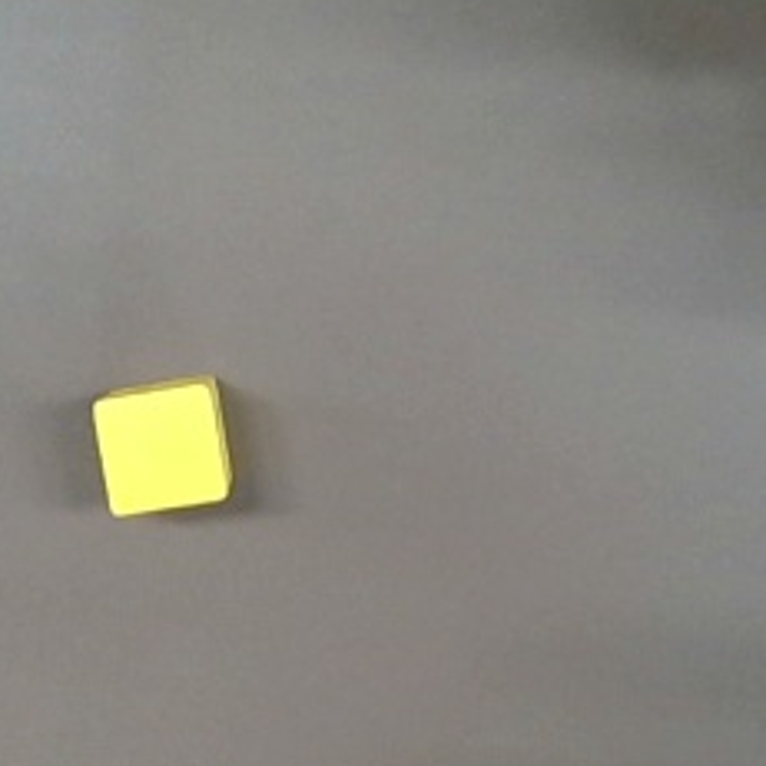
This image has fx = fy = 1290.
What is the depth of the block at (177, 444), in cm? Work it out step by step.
Physical size ≈ 5.3 cm
Edge pixels: (99, 456), (224, 437)
Apparent size = √((224 − 99)² + (456 − 437)²) = 126 px
Depth = focal length × physical size / apparent size = 1290 × 5.3 / 126 = 54.3 cm
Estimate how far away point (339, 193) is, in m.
0.56
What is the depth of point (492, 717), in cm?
59.5
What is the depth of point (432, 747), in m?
0.60
